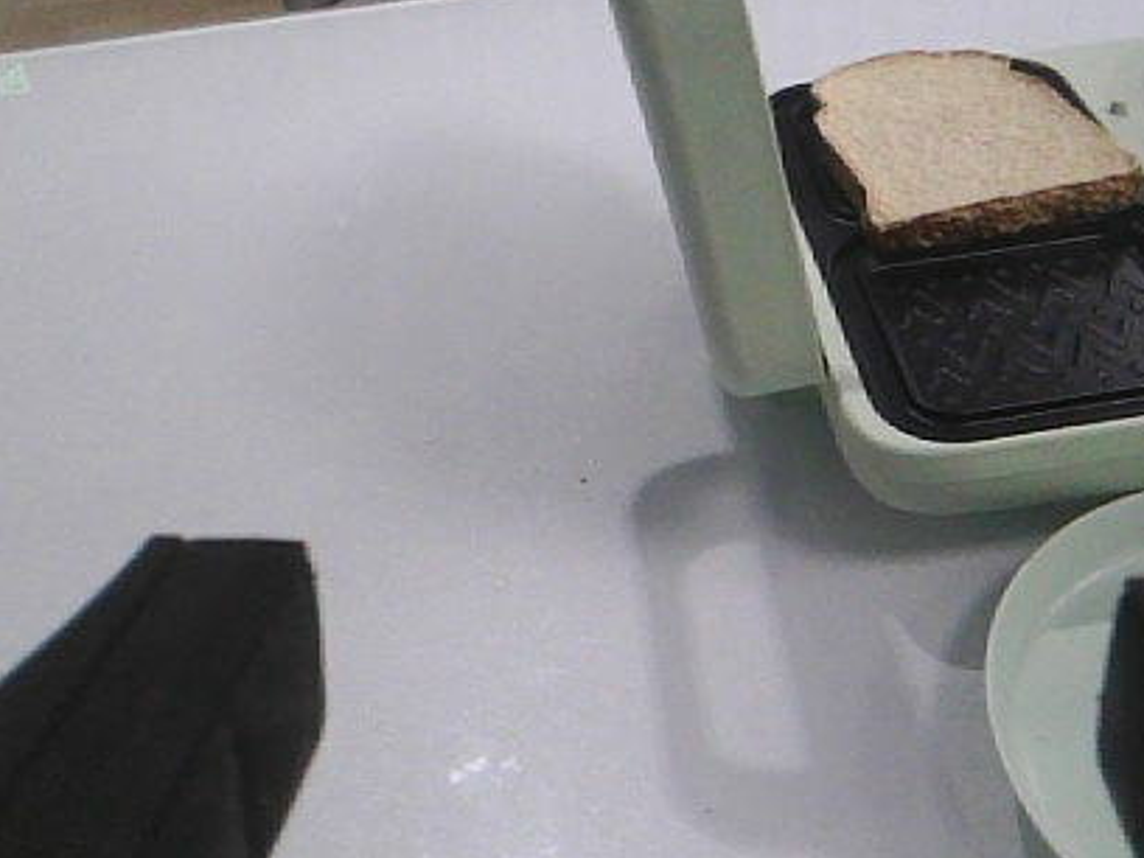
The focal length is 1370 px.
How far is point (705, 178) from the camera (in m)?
0.351
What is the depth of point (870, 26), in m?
0.807
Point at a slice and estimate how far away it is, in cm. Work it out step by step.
Location: (954, 147)
Edges: (837, 162), (1095, 121)
Size in the image = √((1095 − 837)² + (162 − 121)²) = 261 px
Real size ≈ 10.5 cm
Distance from the camera = focal length × real size ÷ size in the image = 1370 × 10.5 ÷ 261 = 55.1 cm
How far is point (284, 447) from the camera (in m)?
0.538
